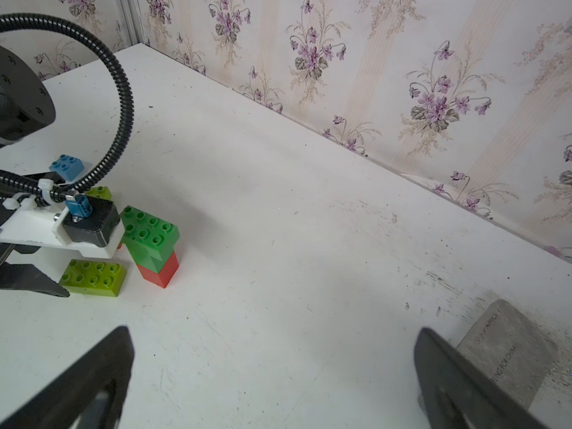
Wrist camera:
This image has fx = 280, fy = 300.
The grey block at (501, 351) lies ahead of the gripper tips, along the gripper axis, by 13.6 centimeters.
With the gripper as reference, the partly built spoon at (151, 238) sits to the left.
The gripper is lined up with the grey block at (501, 351) once it moves 25.1 centimeters right and 19.9 centimeters down.
Along the camera's viewing axis, the partly built spoon at (151, 238) is 29.0 centimeters out.
